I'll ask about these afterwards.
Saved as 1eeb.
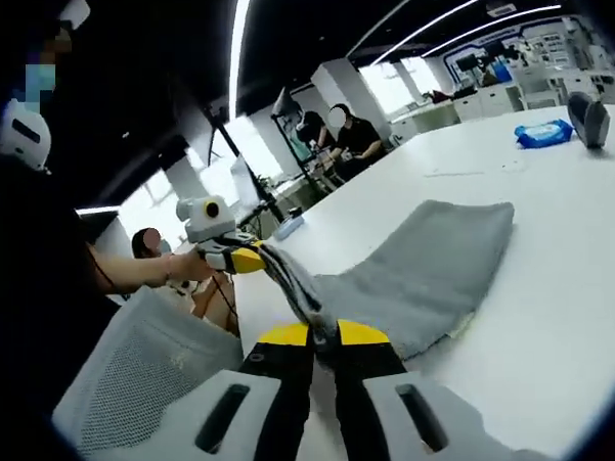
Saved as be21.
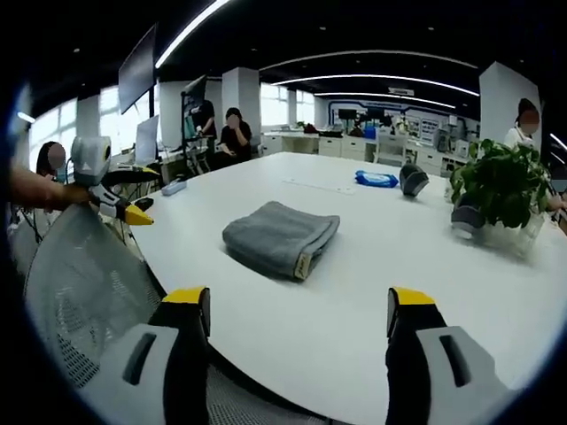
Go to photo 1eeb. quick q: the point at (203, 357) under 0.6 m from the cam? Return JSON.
{"estimate": true}

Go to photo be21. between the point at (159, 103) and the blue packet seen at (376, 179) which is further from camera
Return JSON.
{"estimate": "point at (159, 103)"}

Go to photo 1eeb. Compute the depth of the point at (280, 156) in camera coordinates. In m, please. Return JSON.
{"estimate_m": 4.61}

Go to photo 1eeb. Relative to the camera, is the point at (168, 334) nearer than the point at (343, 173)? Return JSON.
{"estimate": true}

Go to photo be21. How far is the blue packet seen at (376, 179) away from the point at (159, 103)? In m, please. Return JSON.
{"estimate_m": 4.96}

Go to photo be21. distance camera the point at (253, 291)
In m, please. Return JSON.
{"estimate_m": 0.26}

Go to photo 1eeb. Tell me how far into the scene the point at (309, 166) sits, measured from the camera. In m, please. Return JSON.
{"estimate_m": 2.29}

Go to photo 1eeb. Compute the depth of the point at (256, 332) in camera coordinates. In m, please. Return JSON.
{"estimate_m": 0.34}

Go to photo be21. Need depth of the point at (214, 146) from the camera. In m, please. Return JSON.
{"estimate_m": 2.29}

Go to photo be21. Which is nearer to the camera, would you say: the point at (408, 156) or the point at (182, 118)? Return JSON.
{"estimate": "point at (182, 118)"}

